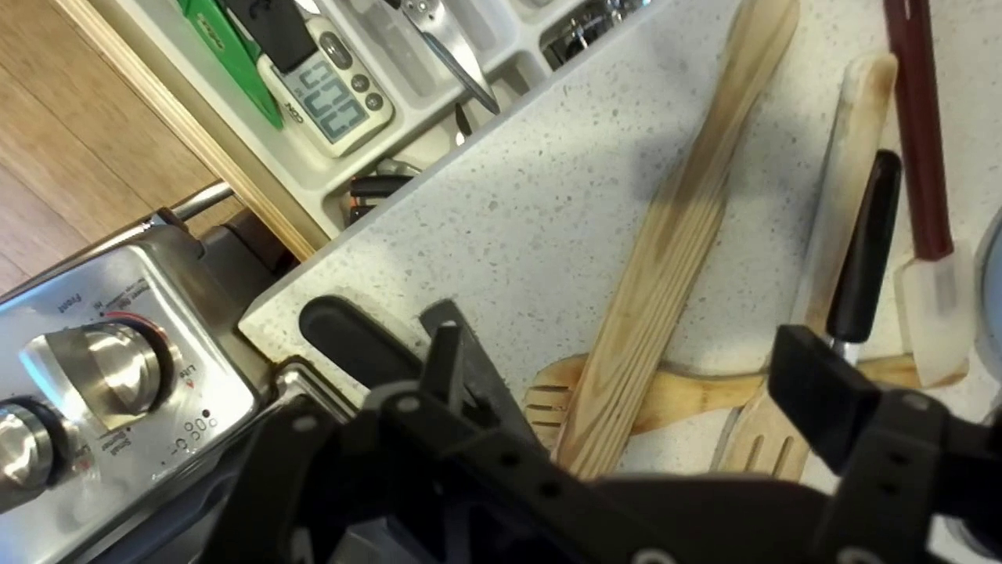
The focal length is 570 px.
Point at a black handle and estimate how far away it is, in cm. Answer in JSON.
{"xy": [352, 336], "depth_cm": 29.5}
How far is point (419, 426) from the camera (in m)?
0.106
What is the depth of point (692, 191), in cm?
30.7
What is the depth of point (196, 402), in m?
0.287
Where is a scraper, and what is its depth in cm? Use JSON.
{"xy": [926, 165], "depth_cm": 32.3}
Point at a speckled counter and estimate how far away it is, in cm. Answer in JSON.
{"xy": [517, 244], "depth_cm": 31.0}
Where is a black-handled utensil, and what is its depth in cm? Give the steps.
Location: (866, 251)
Edge pixels: (844, 343), (894, 153)
Size in the image = √((894 - 844)² + (343 - 153)²) = 196 px
True size ≈ 11.2 cm
Distance from the camera = focal length · true size / size in the image = 570 · 11.2 / 196 = 32.6 cm
